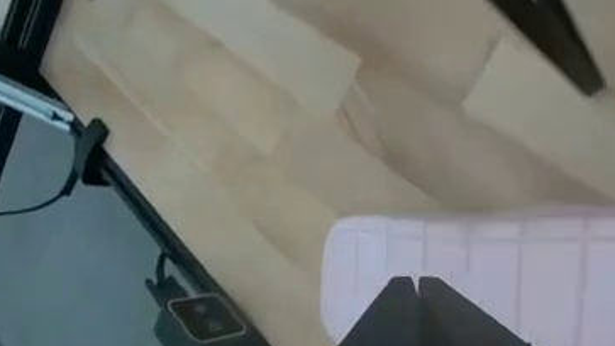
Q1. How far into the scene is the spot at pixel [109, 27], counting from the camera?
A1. 56.6 centimeters

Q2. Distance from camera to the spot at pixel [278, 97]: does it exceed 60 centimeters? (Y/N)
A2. N

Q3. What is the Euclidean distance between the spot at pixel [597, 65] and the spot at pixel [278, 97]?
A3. 21.5 centimeters

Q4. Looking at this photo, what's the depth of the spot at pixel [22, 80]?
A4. 63.6 centimeters

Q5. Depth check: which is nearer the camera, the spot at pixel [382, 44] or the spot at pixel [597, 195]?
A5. the spot at pixel [597, 195]

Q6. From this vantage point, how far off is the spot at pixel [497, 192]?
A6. 28.1 centimeters

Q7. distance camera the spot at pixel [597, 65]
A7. 25.4 centimeters

